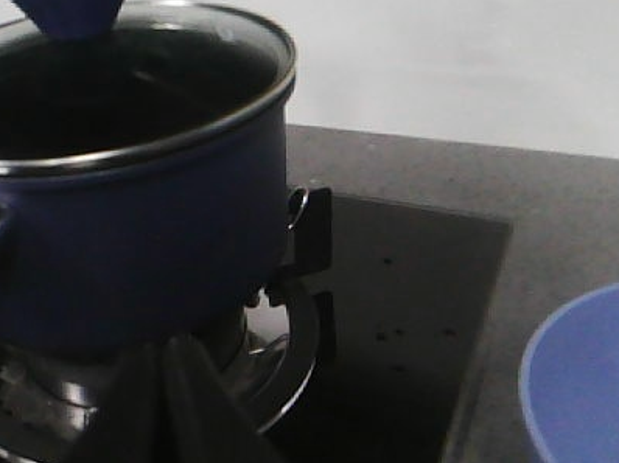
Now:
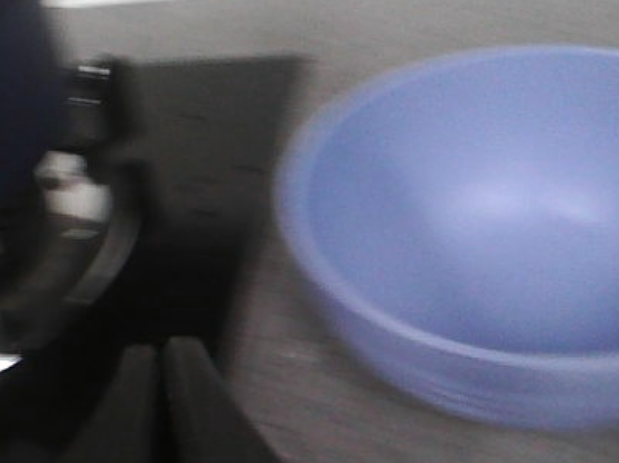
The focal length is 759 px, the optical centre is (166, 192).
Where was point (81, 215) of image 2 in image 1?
[263, 335]
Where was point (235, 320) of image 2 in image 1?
out of view
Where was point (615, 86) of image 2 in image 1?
out of view
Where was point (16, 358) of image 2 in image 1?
out of view
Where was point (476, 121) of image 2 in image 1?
out of view
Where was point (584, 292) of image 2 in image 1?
out of view
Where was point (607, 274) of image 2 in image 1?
out of view
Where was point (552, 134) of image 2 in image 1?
out of view
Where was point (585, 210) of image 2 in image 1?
out of view
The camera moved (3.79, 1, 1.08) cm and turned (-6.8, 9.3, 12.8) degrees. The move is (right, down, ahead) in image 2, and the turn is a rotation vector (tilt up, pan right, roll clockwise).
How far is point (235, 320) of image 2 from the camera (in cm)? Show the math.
In image 1: out of view, so can't triangulate
Estimated depth: about 30.3 cm
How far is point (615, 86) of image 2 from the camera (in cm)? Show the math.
In image 1: out of view, so can't triangulate
Estimated depth: about 27.3 cm
